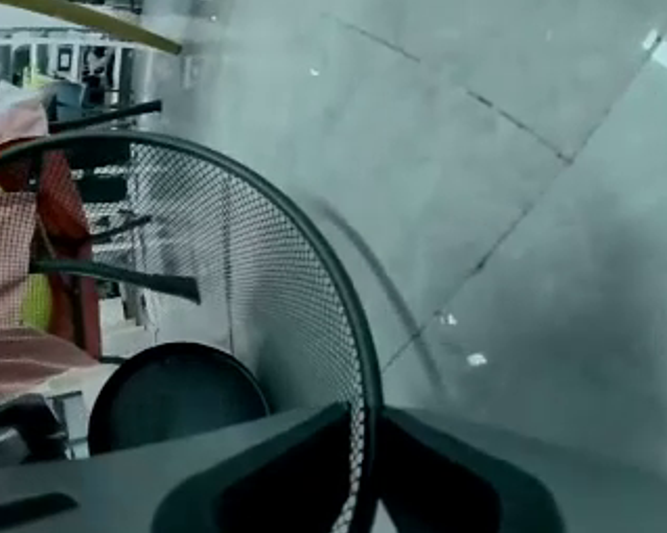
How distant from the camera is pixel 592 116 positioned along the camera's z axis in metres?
0.074

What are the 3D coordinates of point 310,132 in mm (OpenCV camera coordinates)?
(-16, -88, 199)

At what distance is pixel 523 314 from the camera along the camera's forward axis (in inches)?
4.16

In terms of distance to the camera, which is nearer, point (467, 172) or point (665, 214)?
point (665, 214)

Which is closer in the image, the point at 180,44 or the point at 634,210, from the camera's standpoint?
the point at 634,210

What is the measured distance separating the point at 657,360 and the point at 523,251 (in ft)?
0.195

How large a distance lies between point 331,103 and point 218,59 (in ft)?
0.871

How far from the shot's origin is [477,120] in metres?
0.108

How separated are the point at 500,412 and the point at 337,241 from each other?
0.128 m

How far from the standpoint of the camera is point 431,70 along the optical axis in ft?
0.392

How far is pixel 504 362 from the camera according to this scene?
4.50 inches

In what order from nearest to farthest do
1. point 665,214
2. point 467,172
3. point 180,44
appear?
point 665,214 < point 467,172 < point 180,44

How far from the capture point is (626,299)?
0.246 feet

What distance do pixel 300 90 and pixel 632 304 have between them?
8.67 inches

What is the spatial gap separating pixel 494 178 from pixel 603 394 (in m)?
0.089

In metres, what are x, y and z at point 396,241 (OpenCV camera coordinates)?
(0.031, -0.012, 0.153)

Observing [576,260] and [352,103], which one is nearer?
[576,260]

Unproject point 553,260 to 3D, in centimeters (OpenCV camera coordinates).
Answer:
(7.6, -0.2, 9.4)

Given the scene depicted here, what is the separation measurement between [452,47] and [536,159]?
0.061 m

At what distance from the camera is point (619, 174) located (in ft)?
0.233

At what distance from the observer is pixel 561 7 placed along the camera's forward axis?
0.071 m

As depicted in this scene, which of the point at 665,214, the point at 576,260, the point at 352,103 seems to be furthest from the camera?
the point at 352,103

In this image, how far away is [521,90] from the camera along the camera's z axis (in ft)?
0.300
